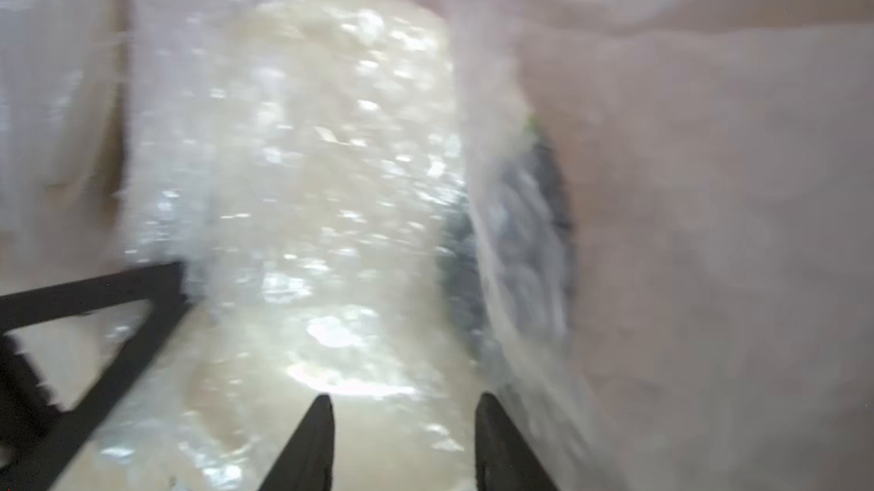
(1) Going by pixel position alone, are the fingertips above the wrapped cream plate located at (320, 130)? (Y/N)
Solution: N
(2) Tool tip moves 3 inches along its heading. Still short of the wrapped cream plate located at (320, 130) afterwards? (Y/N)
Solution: N
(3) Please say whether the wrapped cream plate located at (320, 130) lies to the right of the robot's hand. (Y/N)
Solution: N
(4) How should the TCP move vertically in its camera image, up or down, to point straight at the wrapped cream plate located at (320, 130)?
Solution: up
